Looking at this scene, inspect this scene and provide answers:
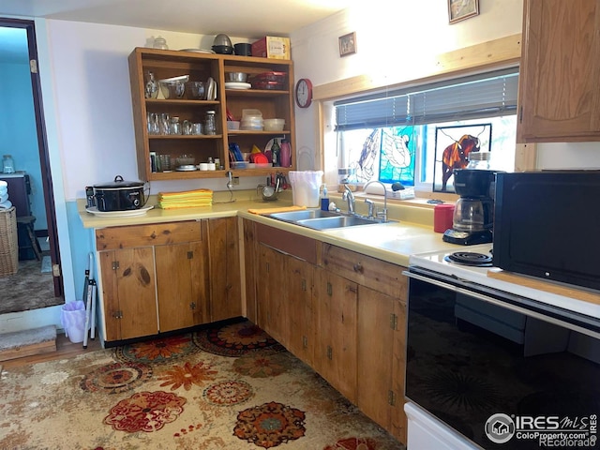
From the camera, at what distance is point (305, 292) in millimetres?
2521

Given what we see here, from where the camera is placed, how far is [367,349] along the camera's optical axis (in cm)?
204

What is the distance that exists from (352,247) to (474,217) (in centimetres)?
53

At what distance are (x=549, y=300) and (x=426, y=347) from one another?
0.53 m

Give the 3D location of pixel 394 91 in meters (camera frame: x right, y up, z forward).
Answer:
(0.57, 0.81, 2.81)

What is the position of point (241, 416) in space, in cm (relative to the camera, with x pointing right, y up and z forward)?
(-29, -94, 228)

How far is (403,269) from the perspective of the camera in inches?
70.2

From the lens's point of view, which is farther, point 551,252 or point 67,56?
point 67,56

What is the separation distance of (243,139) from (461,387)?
2787mm

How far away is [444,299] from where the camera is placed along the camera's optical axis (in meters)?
1.56

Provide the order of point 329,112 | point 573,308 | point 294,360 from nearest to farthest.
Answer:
point 573,308 < point 294,360 < point 329,112

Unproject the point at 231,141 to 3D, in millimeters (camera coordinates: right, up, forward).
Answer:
(-559, 680, 3750)

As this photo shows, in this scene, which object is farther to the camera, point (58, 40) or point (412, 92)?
point (58, 40)

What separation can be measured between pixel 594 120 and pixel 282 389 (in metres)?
1.92

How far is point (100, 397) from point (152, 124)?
6.03 ft

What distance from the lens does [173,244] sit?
3098 millimetres

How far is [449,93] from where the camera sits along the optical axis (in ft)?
8.14

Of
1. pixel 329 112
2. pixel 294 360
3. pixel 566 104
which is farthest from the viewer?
pixel 329 112

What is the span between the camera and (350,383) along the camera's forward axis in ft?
7.20

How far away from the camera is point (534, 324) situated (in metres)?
1.27

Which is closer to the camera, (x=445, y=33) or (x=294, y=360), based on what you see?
(x=445, y=33)

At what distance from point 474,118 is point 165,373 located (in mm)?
2231

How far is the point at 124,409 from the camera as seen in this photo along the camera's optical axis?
236 centimetres
